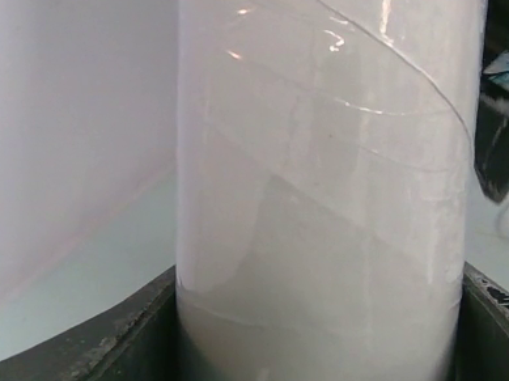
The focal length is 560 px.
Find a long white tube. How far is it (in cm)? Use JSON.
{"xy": [334, 7], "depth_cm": 8.8}
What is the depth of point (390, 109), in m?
0.093
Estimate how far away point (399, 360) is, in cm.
10.3
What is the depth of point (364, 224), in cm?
9.6
